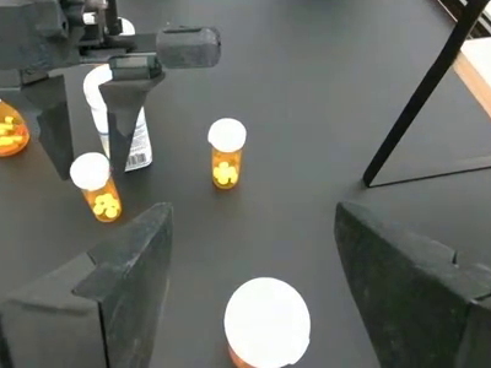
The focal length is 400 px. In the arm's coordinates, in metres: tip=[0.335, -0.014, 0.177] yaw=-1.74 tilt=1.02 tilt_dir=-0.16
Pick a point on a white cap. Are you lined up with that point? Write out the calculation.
White cap: pixel (266, 313)
Where the gripper would land if lowered straight down: (239, 327)
Gap right in the picture ≈ 0.015 m
Gap up in the picture ≈ 0.008 m
Picture right, in the arm's axes = (cos(yaw), sin(yaw)) = (cos(-1.74), sin(-1.74)) = (-0.168, -0.986)
Picture up, in the arm's axes = (-sin(yaw), cos(yaw)) = (0.986, -0.168)
Move = gap right × picture right + gap up × picture up = 0.015 × (-0.168, -0.986) + 0.008 × (0.986, -0.168) = (0.005, -0.016) m
Goal = tip + move = (0.335, -0.014) + (0.005, -0.016) = (0.340, -0.030) m
Distance to move = √(0.005² + (-0.016)²) = 0.017 m
Lined up (within 0.02 m)? 0.017 < 0.02, so yes
